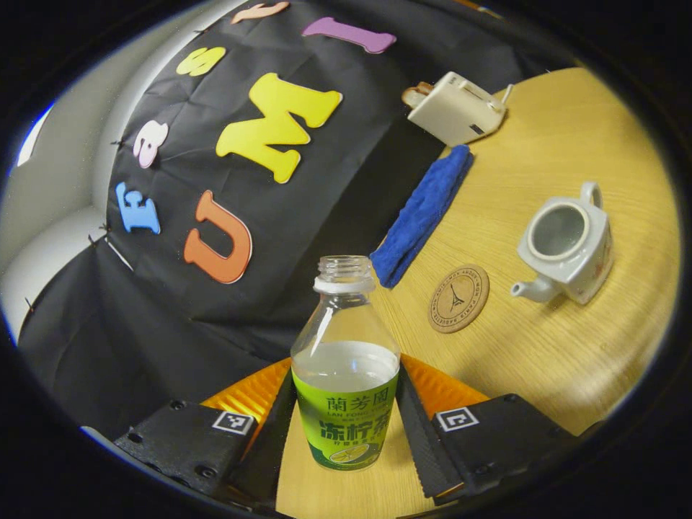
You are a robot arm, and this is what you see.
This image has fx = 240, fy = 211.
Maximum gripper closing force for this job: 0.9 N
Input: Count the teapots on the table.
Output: One
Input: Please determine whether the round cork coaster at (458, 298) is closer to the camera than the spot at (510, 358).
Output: nope
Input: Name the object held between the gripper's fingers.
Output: A plastic bottle
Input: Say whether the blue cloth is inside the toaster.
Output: No
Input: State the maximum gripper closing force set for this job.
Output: 0.9 N
